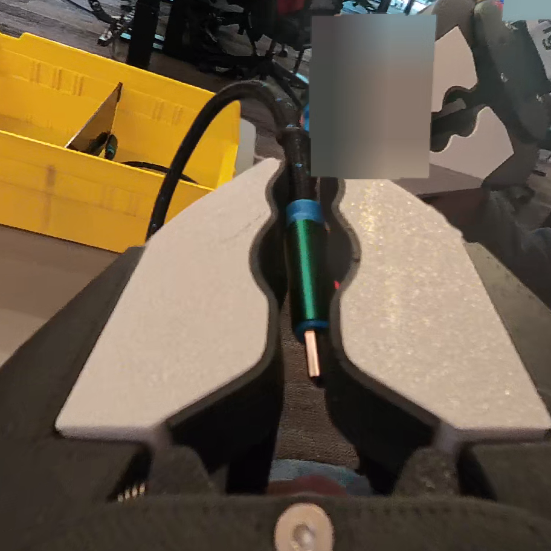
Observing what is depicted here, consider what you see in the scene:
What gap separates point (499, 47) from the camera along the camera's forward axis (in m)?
0.205

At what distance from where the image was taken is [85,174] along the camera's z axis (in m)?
0.395

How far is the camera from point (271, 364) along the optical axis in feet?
0.245

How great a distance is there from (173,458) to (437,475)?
3.2 cm

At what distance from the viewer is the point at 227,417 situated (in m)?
0.072

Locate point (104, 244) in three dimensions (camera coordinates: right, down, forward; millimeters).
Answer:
(-154, -32, 455)

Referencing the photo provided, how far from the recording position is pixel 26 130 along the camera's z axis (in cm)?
56.2

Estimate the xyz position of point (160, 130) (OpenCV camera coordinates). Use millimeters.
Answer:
(-137, -179, 577)

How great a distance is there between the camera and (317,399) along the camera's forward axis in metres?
0.584

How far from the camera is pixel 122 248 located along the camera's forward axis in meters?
0.458

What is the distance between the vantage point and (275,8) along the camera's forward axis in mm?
2172

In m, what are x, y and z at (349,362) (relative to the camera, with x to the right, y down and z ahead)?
(0.011, 0.012, 0.073)

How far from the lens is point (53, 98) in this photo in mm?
552
